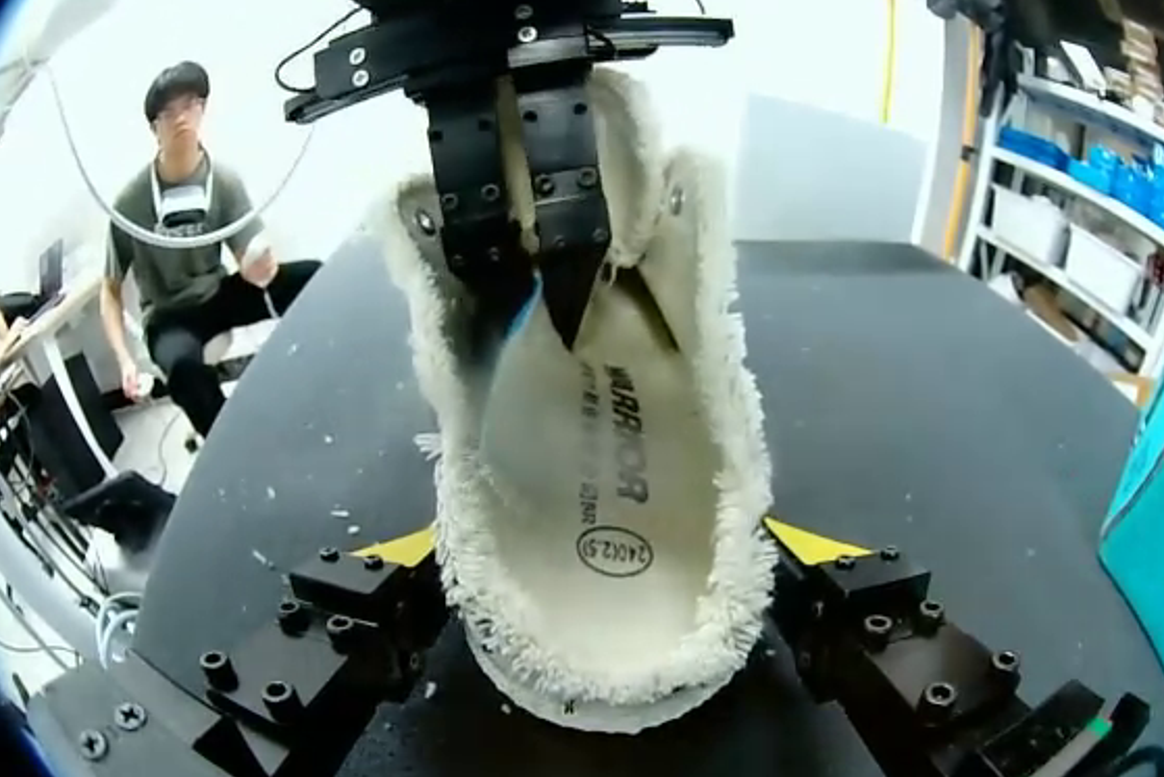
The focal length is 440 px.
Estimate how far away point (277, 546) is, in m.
0.111
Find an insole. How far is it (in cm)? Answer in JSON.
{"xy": [600, 455], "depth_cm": 11.9}
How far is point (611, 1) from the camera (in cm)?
8.7
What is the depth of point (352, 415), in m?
0.171
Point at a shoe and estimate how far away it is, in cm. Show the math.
Location: (604, 557)
Endpoints: (439, 434), (750, 375)
Size in the image = √((750 − 439)² + (434 − 375)²) = 317 px
Actual size ≈ 7.3 cm
Distance from the camera = focal length × actual size ÷ size in the image = 440 × 7.3 ÷ 317 = 10.1 cm
